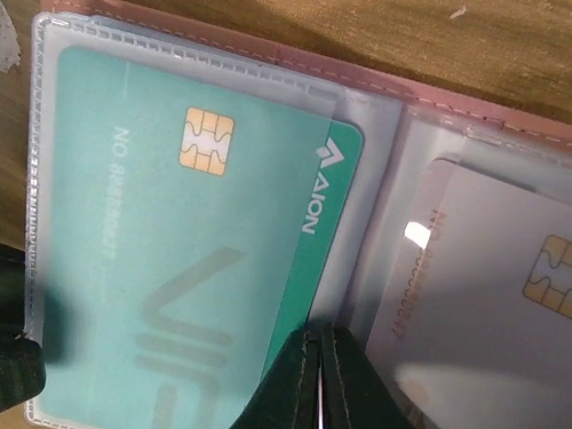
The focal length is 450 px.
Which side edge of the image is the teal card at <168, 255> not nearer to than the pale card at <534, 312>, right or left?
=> right
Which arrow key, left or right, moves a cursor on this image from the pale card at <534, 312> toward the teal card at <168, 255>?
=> left
